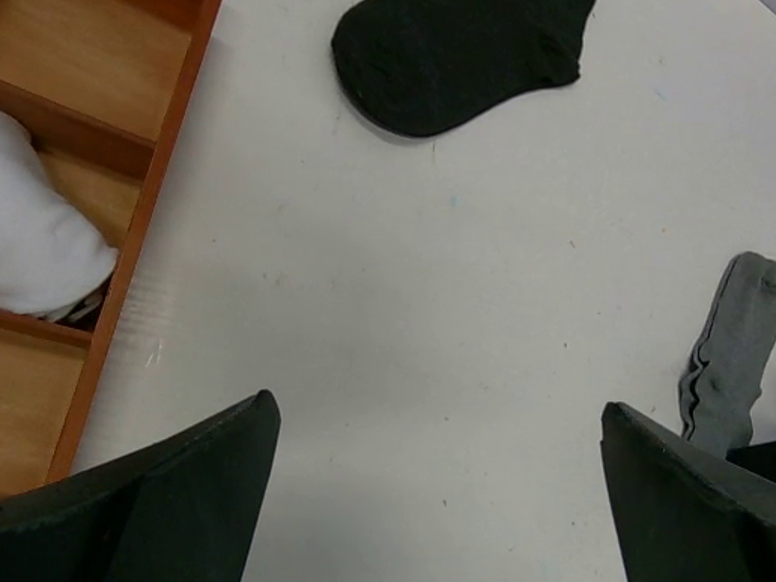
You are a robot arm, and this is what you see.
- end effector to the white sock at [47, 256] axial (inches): 3.1
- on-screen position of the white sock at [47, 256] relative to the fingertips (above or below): above
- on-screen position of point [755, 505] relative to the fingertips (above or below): below
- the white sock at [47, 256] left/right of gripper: left
